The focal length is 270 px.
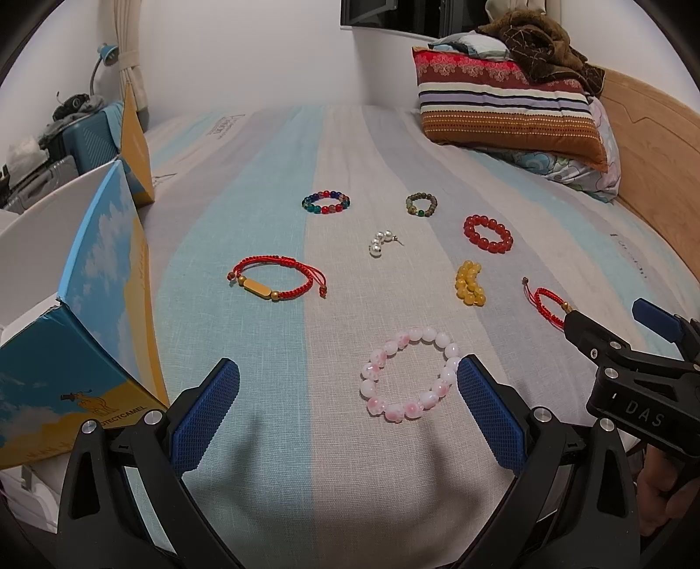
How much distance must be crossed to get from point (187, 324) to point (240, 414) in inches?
3.77

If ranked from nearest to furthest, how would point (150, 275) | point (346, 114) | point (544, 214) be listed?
point (150, 275), point (544, 214), point (346, 114)

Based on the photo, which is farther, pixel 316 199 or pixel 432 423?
pixel 316 199

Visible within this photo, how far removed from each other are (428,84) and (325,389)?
37.30 inches

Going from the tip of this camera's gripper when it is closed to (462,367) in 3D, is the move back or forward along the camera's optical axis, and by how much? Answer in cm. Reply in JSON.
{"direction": "back", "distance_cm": 2.2}

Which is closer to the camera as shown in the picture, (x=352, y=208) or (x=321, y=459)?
(x=321, y=459)

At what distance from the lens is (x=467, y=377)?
0.333ft

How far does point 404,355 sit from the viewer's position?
0.191 meters

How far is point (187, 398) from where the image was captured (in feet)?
0.248

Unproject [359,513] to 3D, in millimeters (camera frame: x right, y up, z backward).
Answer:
(7, -125, -112)

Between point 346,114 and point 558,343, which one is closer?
point 558,343

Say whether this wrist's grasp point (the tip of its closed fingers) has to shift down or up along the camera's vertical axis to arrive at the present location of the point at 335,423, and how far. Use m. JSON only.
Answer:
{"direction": "down", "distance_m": 0.049}

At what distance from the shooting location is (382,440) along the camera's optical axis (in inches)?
5.73

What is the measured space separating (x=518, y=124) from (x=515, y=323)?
29.75 inches

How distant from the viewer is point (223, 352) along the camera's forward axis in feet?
0.597

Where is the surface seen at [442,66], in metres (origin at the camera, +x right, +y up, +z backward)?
(0.319, 0.748, -0.635)

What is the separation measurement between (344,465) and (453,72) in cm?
102.5

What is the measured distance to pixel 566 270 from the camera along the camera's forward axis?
10.97 inches

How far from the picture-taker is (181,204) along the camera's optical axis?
35.6cm

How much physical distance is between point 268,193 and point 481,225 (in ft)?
1.025

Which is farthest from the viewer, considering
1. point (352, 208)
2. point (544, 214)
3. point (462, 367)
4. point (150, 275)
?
point (544, 214)

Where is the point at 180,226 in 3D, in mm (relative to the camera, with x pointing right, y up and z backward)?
(-223, 82, -302)

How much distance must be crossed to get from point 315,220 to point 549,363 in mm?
293

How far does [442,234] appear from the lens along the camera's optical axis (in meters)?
0.308

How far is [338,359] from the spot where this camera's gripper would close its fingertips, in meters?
0.058

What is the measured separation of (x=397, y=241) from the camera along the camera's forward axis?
0.289 metres

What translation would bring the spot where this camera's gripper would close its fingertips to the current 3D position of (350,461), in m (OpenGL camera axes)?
(0.002, -0.067, -0.005)
